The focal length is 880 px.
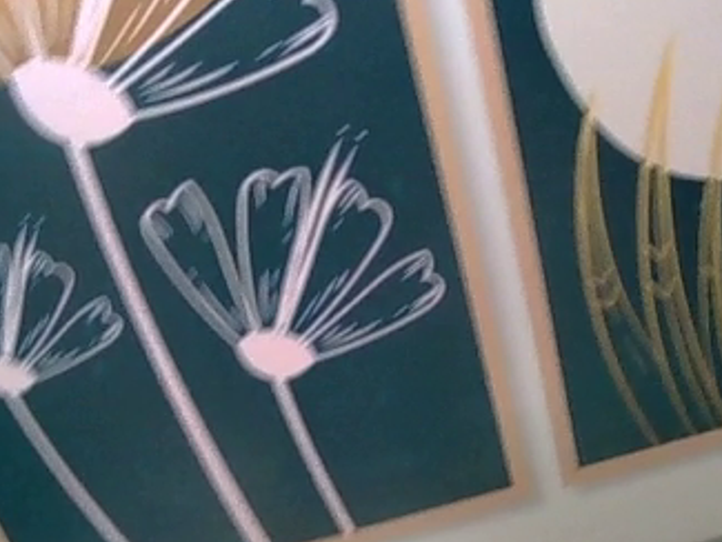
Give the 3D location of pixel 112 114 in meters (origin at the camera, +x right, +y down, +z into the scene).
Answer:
(-0.124, -0.078, 0.452)

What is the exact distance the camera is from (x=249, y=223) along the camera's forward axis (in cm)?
47.7

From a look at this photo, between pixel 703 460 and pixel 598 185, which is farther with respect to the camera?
pixel 703 460

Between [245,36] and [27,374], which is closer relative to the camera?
[245,36]

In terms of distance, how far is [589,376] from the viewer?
52.5 centimetres

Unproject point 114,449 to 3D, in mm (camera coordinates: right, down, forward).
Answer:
(-144, 105, 520)

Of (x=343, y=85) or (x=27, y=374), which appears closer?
(x=343, y=85)

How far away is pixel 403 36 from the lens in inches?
17.60

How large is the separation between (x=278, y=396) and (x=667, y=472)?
0.257 meters

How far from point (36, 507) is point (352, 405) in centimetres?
19.8

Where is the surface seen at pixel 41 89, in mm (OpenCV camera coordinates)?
(-156, -88, 445)

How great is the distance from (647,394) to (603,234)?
11.3 centimetres

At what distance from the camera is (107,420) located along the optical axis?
512 mm

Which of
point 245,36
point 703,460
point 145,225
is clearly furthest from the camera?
point 703,460

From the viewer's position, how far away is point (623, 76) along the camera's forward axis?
46.1 centimetres

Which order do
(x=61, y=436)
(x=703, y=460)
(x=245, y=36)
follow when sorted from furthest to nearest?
(x=703, y=460) → (x=61, y=436) → (x=245, y=36)

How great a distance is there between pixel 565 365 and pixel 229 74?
0.254 meters

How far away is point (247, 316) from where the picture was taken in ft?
1.628

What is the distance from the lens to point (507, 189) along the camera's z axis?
0.480 metres

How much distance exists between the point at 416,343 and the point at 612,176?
14.5 cm

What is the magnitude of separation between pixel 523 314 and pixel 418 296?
6.3 cm

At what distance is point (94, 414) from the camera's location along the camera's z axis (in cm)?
51.1

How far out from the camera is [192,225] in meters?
0.475
